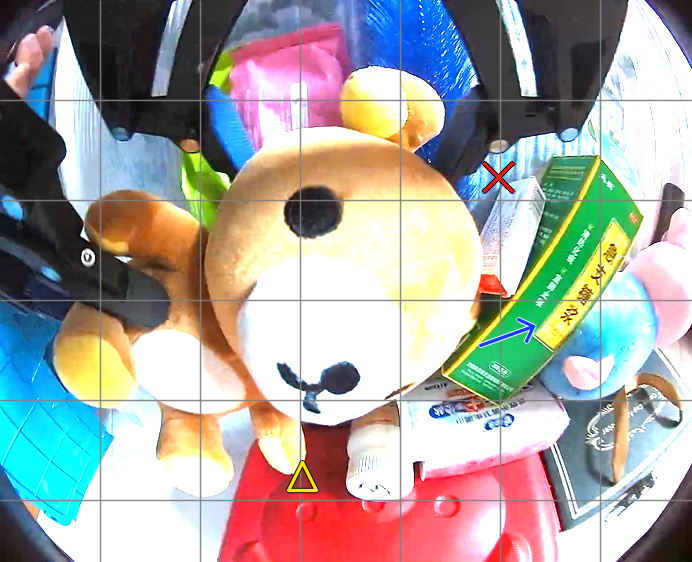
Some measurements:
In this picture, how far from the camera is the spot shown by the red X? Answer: 14.4 centimeters
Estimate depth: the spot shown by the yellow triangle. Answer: 18.9 centimeters
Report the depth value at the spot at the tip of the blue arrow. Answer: 12.3 centimeters
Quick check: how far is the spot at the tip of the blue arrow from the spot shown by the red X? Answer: 9.4 centimeters
